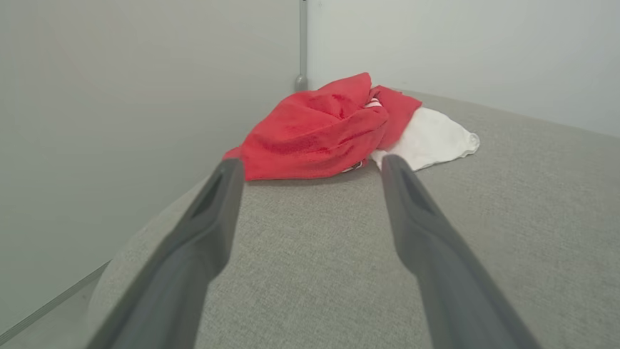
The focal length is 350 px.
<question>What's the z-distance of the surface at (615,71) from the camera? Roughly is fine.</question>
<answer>55 cm</answer>
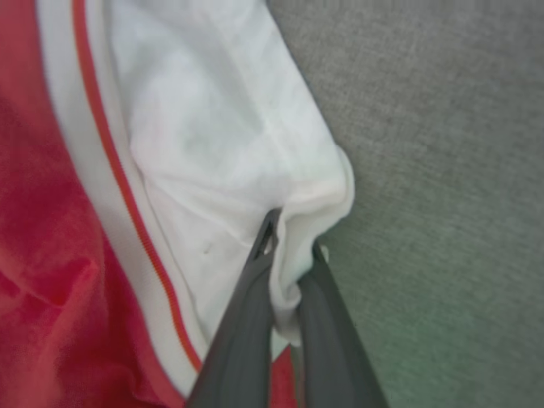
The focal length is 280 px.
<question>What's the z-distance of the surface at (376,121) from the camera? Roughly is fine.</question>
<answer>8 cm</answer>
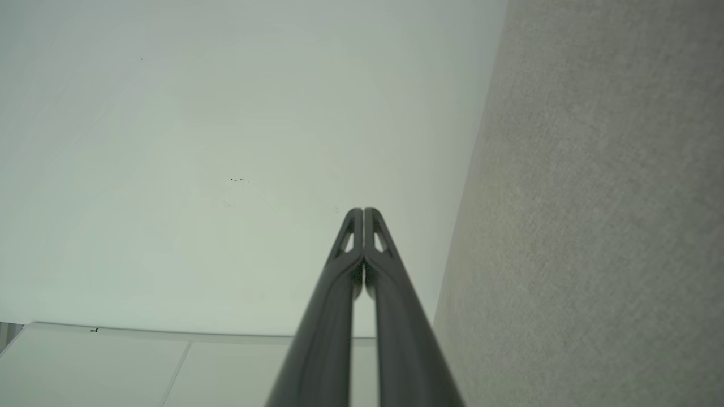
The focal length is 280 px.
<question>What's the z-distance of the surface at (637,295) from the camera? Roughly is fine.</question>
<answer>14 cm</answer>
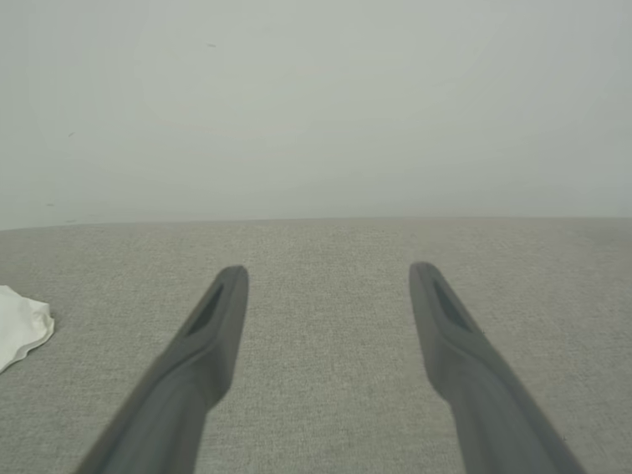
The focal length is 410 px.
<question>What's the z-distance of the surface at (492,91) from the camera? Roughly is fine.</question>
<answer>59 cm</answer>
